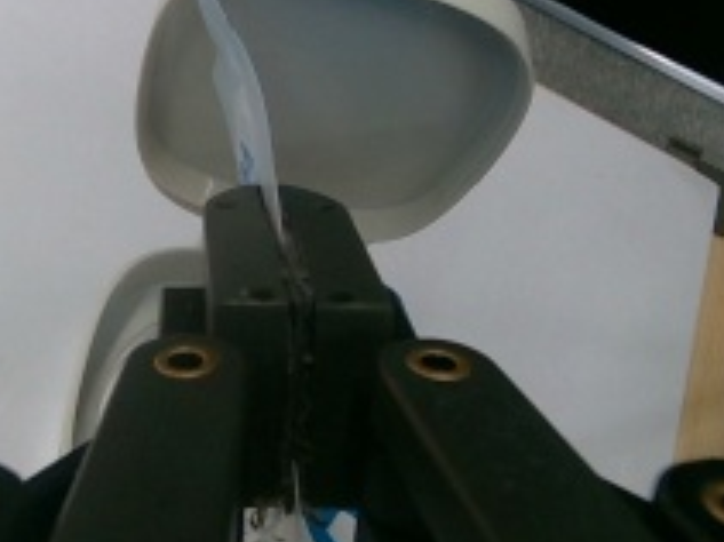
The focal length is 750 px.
The camera is separated from pixel (125,66) by 32.1 centimetres.
Between pixel (49,361) and pixel (506,303), the greater distance from the camera belongs to pixel (506,303).
A straight line from pixel (121,313) to pixel (348,70) would be 7.6 centimetres long.
Of pixel (121,313) and pixel (687,111), the camera is closer to pixel (121,313).
